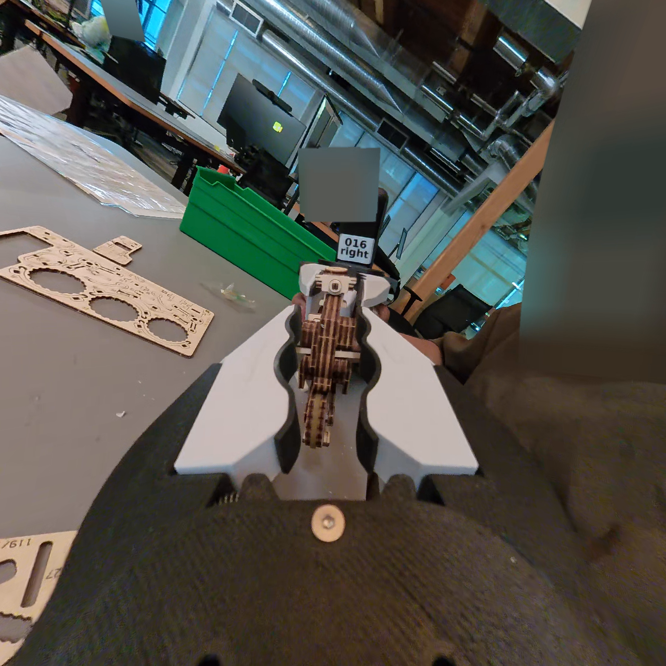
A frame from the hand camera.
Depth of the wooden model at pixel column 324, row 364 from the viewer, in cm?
In camera coordinates, the wooden model at pixel column 324, row 364 has a depth of 13.5 cm.
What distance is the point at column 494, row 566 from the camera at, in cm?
The range from the camera to the point at column 494, row 566 is 4.5 cm.
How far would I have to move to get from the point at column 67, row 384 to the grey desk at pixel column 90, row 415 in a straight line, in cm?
Taking depth into account, the point at column 67, row 384 and the grey desk at pixel column 90, row 415 are 2.5 cm apart.
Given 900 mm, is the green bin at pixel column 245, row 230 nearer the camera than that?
Yes
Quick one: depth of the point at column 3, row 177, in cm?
The camera is separated from the point at column 3, row 177 by 28.2 cm.
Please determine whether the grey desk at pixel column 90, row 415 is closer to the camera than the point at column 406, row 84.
Yes
